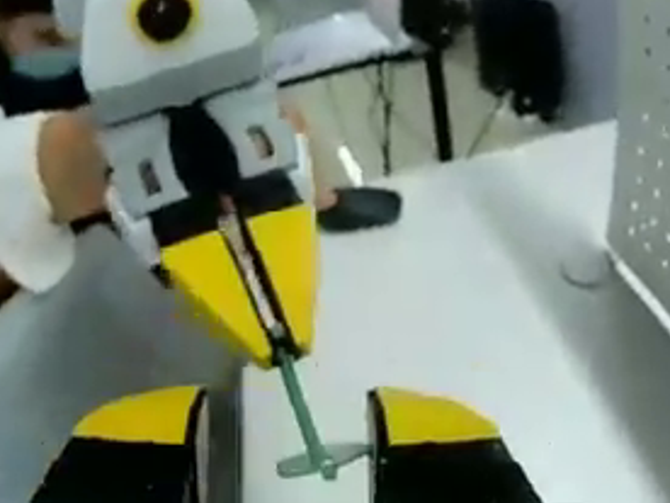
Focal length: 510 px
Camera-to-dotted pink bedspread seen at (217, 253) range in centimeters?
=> not in the image
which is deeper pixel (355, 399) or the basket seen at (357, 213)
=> no basket visible
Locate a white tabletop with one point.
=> (472, 283)
